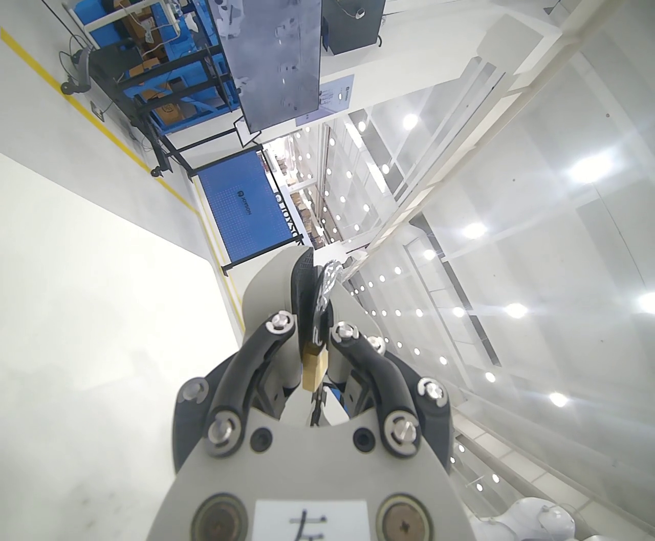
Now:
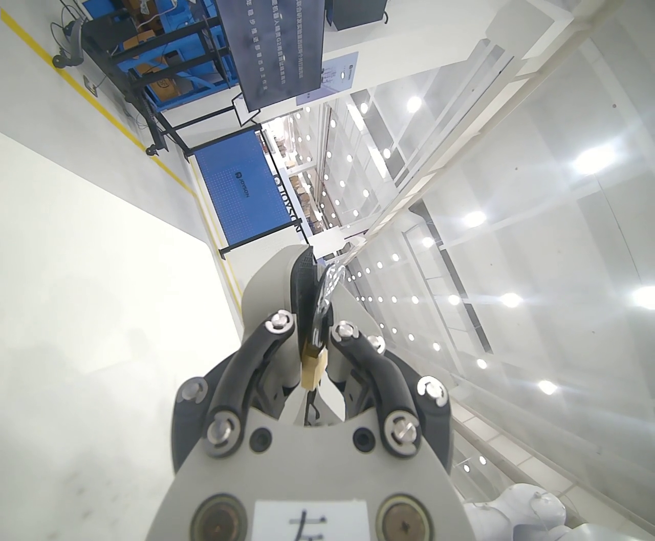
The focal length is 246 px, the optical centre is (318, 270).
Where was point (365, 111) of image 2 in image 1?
[363, 130]
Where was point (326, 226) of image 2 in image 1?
[328, 241]
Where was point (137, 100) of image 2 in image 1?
[143, 124]
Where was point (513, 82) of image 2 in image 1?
[506, 97]
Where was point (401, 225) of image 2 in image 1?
[402, 238]
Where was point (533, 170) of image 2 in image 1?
[531, 181]
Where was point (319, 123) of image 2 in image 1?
[319, 142]
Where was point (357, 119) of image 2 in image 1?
[356, 137]
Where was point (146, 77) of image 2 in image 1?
[151, 102]
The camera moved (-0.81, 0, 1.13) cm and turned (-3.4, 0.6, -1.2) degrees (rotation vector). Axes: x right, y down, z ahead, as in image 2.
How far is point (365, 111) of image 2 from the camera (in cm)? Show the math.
In image 1: (363, 130)
Lens distortion: small
Without the rotation = (363, 130) rotated by (3.4, -0.6, 1.2) degrees = (365, 111)
Parallax in x = 365 - 365 = 0 px, too small to triangulate
Depth ~ 781.7 cm
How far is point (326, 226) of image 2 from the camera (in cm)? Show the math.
In image 1: (328, 241)
Lens distortion: small
Without the rotation = (328, 241) rotated by (3.4, -0.6, 1.2) degrees = (326, 226)
Parallax in x = 326 - 326 = 0 px, too small to triangulate
Depth ~ 979.3 cm
